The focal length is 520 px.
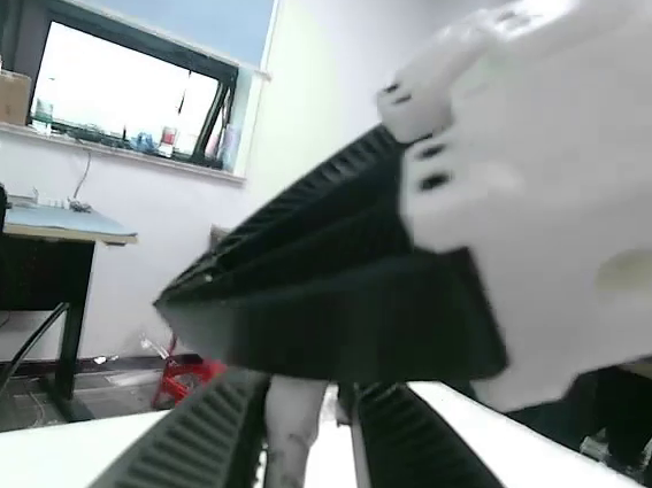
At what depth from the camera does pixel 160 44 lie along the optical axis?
218.2 centimetres

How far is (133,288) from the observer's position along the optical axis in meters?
2.225

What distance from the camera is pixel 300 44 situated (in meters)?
2.536

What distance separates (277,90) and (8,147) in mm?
1173

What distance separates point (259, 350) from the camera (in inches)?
4.08

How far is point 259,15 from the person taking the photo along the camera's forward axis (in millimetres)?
2343

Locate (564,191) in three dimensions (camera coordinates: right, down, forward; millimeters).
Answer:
(35, -8, 78)

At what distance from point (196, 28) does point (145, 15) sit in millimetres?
210

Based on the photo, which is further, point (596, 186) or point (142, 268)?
point (142, 268)

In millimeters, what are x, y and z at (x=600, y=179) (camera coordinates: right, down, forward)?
(40, -9, 77)

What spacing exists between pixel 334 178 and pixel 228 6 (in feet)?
7.852

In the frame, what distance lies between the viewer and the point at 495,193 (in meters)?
0.081

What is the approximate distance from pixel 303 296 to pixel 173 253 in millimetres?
2313

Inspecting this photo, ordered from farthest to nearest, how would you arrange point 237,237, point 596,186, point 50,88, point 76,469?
point 50,88 → point 76,469 → point 237,237 → point 596,186

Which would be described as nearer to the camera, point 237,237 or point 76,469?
point 237,237

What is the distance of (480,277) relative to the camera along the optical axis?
0.085 metres

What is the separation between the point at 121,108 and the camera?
2145 mm

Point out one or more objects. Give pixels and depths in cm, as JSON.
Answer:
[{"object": "white plug", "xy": [293, 443], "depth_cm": 10.4}]
